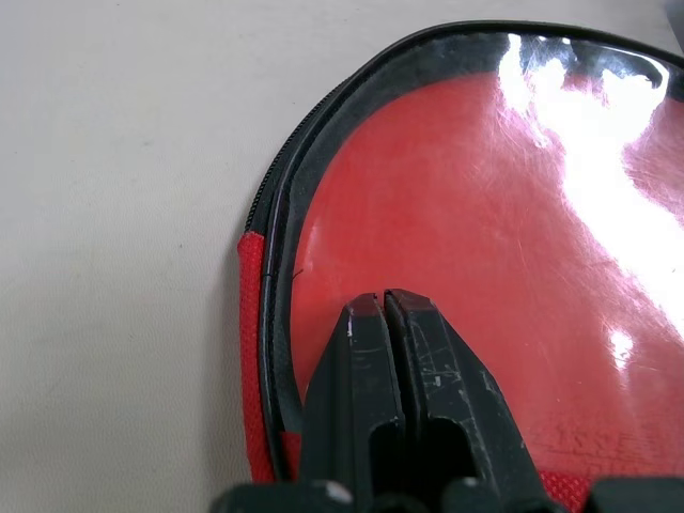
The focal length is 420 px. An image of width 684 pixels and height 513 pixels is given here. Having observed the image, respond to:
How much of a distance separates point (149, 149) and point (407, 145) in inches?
3.25

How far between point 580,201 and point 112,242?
142 millimetres

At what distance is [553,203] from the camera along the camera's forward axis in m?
0.132

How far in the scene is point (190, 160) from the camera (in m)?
0.132

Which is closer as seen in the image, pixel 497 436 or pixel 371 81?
pixel 497 436

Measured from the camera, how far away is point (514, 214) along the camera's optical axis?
5.06 inches

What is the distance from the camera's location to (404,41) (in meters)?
0.143

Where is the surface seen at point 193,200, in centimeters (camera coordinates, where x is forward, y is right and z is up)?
(12.5, -4.4, 1.7)

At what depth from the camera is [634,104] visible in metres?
0.154

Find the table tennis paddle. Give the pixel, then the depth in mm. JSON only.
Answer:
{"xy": [481, 246], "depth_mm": 123}

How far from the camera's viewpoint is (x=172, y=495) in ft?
0.290

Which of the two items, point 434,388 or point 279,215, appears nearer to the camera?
point 434,388

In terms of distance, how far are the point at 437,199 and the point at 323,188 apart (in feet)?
0.116

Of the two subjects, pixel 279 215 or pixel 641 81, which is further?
pixel 641 81

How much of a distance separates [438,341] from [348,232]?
0.051 metres

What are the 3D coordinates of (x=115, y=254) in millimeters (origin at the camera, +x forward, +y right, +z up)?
(115, -62, 1)

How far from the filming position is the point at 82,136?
0.134m

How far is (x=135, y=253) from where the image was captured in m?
0.115
